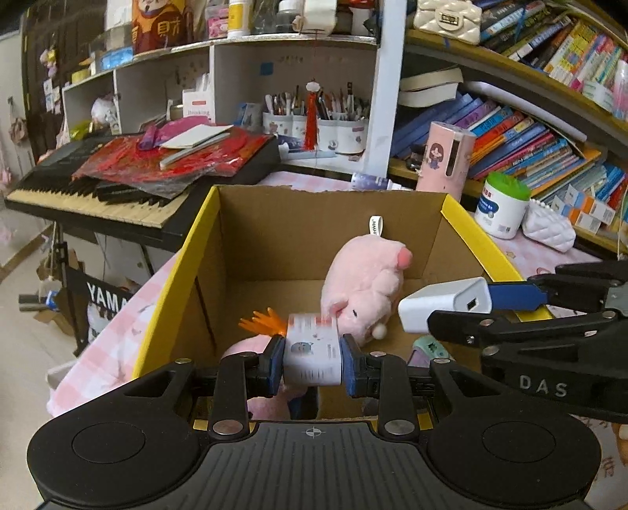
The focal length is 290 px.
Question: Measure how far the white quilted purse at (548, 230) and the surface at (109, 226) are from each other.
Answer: 801 millimetres

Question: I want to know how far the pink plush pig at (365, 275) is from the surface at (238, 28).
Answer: 633 millimetres

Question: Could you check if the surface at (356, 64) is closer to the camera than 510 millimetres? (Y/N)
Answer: N

